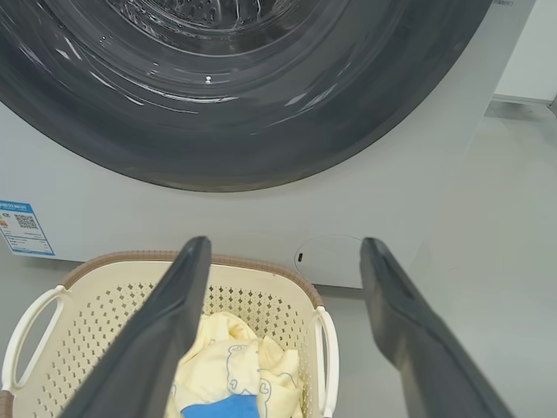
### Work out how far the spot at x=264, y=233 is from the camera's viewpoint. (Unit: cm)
51.8 centimetres.

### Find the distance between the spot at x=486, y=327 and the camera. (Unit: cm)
58.8 centimetres.

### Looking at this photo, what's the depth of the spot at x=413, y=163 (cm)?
42.8 centimetres.

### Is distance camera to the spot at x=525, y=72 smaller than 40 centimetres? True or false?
False.

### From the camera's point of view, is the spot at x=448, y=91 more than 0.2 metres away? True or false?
True.

